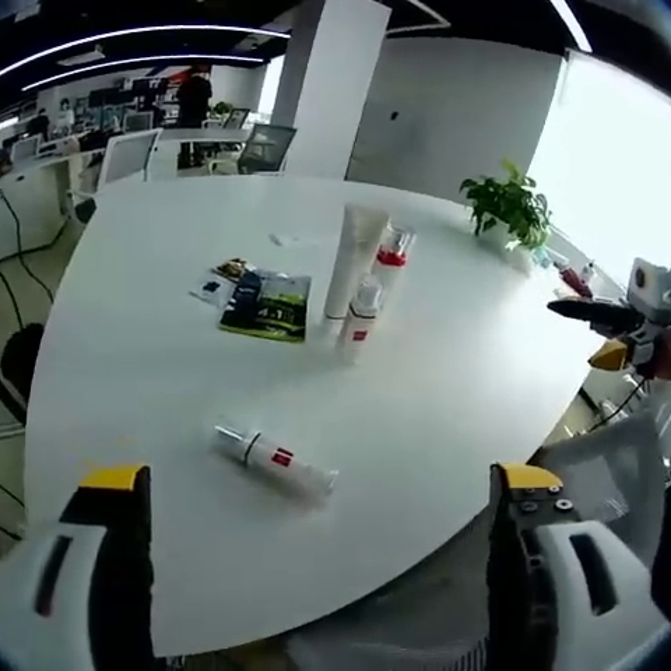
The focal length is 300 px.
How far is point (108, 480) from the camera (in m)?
0.076
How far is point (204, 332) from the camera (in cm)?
36.8
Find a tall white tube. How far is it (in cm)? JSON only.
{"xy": [365, 224], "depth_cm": 30.9}
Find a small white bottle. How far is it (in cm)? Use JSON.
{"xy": [365, 306], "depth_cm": 32.0}
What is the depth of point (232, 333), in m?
0.376
